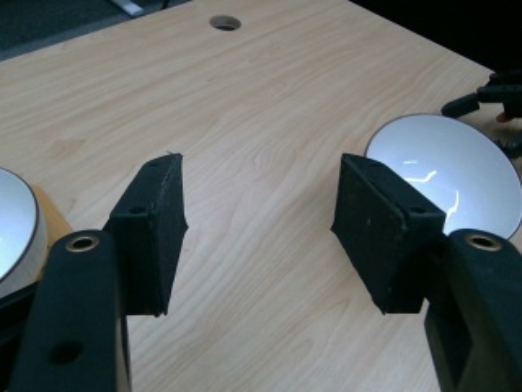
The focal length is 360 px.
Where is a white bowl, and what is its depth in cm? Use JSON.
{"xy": [433, 149], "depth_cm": 31.0}
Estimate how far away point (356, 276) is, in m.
0.305
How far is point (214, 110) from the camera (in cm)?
42.0
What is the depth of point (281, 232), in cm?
32.4
